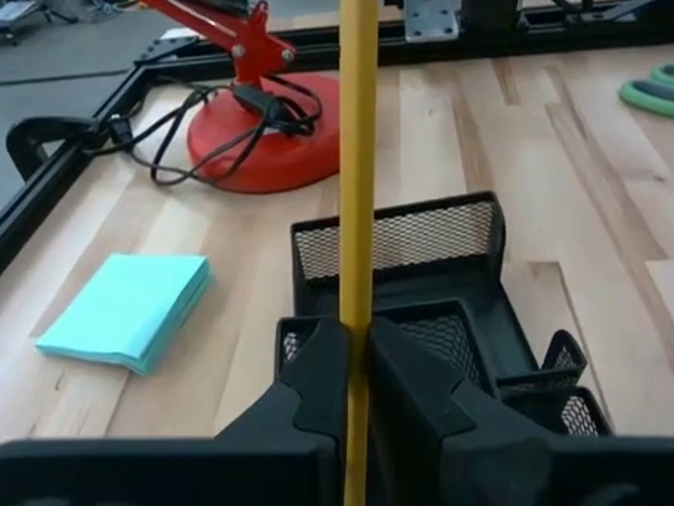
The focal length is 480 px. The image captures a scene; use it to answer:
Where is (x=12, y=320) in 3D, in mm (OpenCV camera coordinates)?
(-200, 42, 282)

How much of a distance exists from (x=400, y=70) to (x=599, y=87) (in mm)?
174

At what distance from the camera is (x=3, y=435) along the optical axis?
226 millimetres

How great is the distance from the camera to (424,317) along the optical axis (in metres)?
0.14

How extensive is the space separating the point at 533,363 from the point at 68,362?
24.2cm

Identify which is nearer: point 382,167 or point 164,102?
point 382,167

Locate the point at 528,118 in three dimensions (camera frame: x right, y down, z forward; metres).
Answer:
(0.151, -0.106, 0.385)

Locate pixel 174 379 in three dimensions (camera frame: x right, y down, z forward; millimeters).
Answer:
(-84, 66, 241)

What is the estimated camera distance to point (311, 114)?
14.23 inches

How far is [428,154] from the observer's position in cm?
36.5

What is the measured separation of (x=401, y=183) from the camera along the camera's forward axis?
342 millimetres

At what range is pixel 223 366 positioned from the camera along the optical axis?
24.5 cm

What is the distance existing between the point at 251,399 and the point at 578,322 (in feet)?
0.55

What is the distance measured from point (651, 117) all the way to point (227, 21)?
322 mm

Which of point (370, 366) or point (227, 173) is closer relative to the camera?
point (370, 366)

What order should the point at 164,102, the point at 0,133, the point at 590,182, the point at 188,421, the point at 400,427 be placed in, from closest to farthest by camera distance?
the point at 400,427 < the point at 188,421 < the point at 590,182 < the point at 164,102 < the point at 0,133

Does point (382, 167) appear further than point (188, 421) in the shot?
Yes

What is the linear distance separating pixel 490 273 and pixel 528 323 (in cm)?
3.5

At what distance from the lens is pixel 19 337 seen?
272 millimetres

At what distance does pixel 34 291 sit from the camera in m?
0.30

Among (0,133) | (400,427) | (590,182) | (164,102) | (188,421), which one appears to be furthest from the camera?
(0,133)

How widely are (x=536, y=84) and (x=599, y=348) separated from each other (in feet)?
0.90

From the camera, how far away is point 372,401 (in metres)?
0.09
